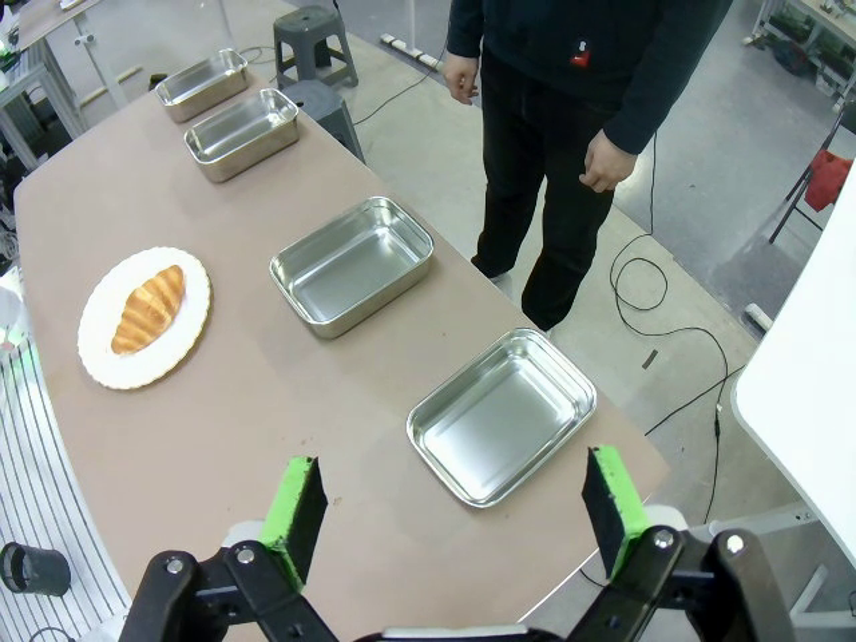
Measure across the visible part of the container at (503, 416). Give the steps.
Physical size ≈ 18.8 cm
Edges: (435, 473), (569, 361)
Apparent size = √((569 - 435)² + (473 - 361)²) = 175 px
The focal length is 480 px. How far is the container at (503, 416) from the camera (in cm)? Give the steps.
Distance = focal length · physical size / apparent size = 480 · 18.8 / 175 = 51.6 cm
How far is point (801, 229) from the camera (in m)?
1.818
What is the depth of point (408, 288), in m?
0.611
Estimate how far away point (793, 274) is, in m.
1.698
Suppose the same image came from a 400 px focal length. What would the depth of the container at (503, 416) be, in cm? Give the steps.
Distance = focal length · physical size / apparent size = 400 · 18.8 / 175 = 43.0 cm
